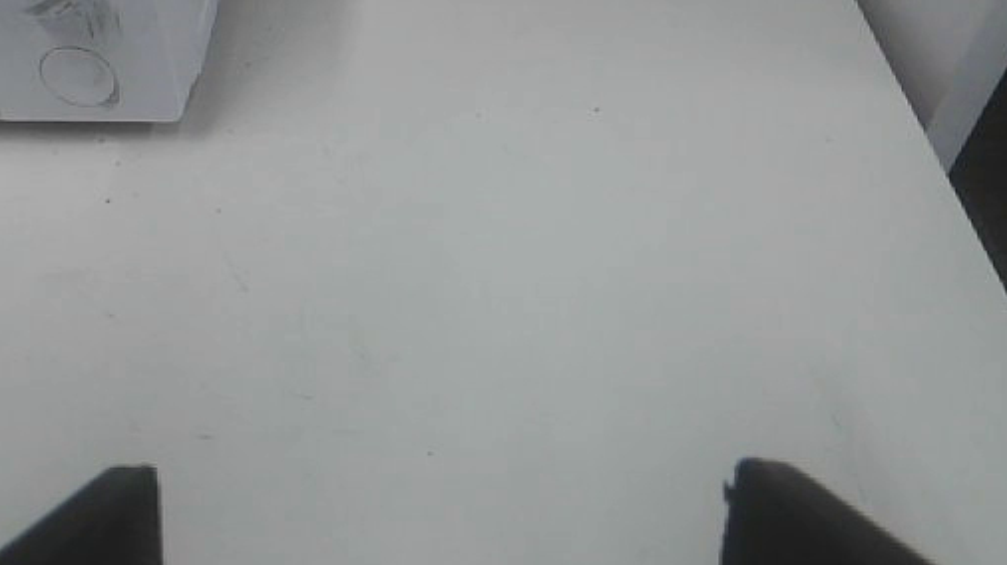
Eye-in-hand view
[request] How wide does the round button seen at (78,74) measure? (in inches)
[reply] 1.4 inches
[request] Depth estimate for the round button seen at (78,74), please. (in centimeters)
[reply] 49.1 centimeters
